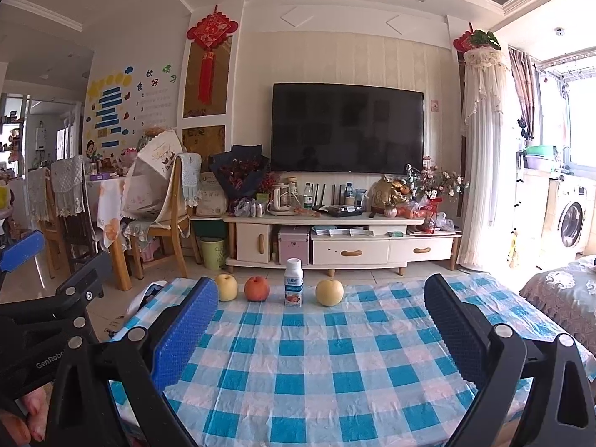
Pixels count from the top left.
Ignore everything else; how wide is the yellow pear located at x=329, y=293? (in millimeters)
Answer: approx. 79 millimeters
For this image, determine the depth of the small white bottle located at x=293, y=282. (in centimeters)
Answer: approx. 68.1 centimeters
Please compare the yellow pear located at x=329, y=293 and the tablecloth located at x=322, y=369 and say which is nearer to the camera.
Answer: the tablecloth
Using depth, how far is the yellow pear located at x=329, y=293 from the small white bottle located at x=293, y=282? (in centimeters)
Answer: approx. 10.2 centimeters
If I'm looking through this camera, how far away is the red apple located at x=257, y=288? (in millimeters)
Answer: approx. 698 millimeters
